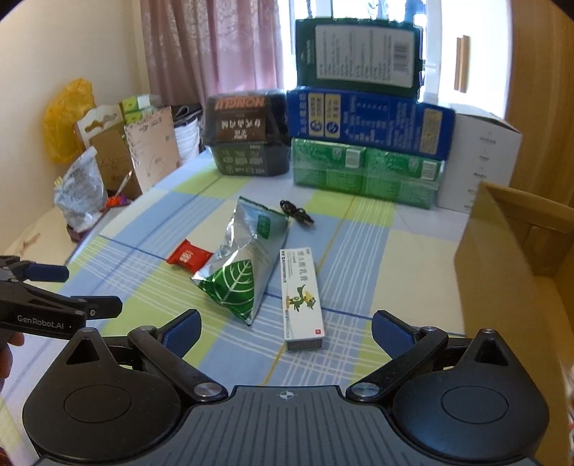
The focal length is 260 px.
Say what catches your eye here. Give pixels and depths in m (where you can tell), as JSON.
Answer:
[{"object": "checked desk", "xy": [359, 251], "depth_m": 0.362}, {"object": "lidded tub", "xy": [248, 138], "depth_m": 0.474}, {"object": "long carton", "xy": [302, 292], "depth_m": 0.279}, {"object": "open cardboard box", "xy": [517, 251], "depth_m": 0.159}, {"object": "foil bag", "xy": [239, 265], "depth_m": 0.296}, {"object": "coiled cable", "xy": [296, 212]}]

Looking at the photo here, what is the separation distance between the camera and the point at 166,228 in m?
0.426

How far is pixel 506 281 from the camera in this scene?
0.172 meters

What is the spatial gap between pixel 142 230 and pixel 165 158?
97.4 centimetres

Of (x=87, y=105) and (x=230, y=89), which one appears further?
(x=230, y=89)

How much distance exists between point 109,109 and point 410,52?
4.967 ft

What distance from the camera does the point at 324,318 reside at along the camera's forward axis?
28.5cm

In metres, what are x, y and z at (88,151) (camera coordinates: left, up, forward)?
(0.824, 0.408, 0.835)

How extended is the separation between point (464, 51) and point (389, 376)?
1012mm

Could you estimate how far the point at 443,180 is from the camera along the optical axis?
0.400 meters

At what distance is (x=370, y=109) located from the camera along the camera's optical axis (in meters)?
0.367

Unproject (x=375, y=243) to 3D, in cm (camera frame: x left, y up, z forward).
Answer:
(-12.6, 0.8, 37.3)

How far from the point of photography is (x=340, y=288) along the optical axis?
31.5 cm

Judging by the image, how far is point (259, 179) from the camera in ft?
1.763

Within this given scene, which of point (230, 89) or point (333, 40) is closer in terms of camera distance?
point (333, 40)

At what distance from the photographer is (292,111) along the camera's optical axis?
0.418 m

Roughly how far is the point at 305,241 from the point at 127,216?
14.02 inches

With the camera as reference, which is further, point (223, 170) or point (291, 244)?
point (223, 170)
